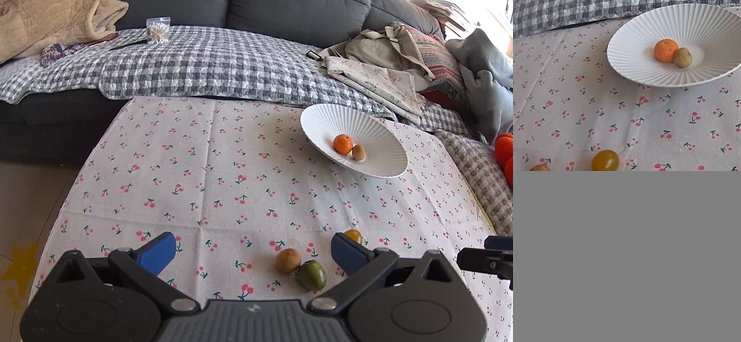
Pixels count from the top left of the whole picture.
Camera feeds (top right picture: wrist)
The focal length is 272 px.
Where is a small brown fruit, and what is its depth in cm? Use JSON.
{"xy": [682, 57], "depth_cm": 37.7}
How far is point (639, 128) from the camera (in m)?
0.334
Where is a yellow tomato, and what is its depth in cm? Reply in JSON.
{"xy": [604, 161], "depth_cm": 28.6}
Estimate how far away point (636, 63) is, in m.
0.385
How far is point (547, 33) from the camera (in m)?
0.556
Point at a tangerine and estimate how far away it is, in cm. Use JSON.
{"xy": [666, 49], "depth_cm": 38.4}
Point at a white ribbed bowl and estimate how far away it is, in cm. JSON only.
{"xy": [715, 27], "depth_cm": 41.3}
